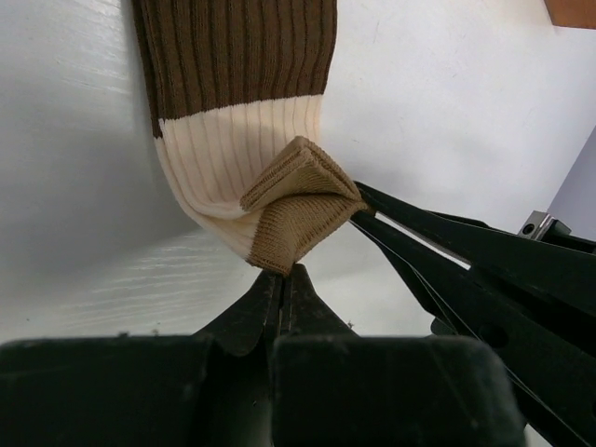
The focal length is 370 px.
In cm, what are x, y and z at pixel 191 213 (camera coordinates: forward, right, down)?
(12.7, -3.8, -0.5)

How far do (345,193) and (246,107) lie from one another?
0.159ft

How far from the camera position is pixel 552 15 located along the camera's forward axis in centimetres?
28.6

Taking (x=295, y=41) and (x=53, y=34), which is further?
(x=295, y=41)

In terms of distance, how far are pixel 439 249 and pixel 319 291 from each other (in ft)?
0.380

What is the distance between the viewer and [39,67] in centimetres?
9.4

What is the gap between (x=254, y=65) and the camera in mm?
126

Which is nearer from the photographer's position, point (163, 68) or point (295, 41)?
point (163, 68)

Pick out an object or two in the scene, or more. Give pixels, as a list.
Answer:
- brown band [240,56]

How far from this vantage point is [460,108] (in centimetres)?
25.9

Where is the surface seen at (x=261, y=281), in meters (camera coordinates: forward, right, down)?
(0.118, -0.013, 0.017)

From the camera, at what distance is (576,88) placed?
0.427m

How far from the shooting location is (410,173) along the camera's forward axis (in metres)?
0.252

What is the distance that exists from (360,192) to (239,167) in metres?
0.050

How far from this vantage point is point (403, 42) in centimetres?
18.5

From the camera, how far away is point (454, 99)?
0.247 m

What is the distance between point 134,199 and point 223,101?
0.153 ft

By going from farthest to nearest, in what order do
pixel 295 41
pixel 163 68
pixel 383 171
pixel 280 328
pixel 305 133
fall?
pixel 383 171, pixel 305 133, pixel 295 41, pixel 163 68, pixel 280 328
